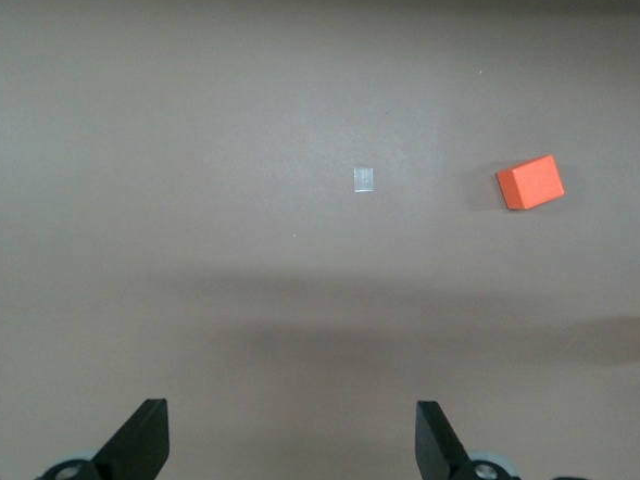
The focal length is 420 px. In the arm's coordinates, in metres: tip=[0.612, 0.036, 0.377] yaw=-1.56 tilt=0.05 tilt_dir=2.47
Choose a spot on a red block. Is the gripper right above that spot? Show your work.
Red block: pixel (529, 184)
Going straight down, the gripper lands at: (322, 261)
Gap right in the picture ~ 0.243 m
Gap up in the picture ~ 0.092 m
Picture right, in the arm's axes = (cos(yaw), sin(yaw)) = (cos(-1.56), sin(-1.56)) = (0.011, -1.000)
Picture up, in the arm's axes = (-sin(yaw), cos(yaw)) = (1.000, 0.011)
Move = gap right * picture right + gap up * picture up = 0.243 * (0.011, -1.000) + 0.092 * (1.000, 0.011) = (0.095, -0.242) m
Target = tip + move = (0.612, 0.036) + (0.095, -0.242) = (0.707, -0.206) m
Length of the move = sqrt(0.095**2 + (-0.242)**2) = 0.260 m
Lined up (within 0.02 m)? 0.260 >= 0.02, so no
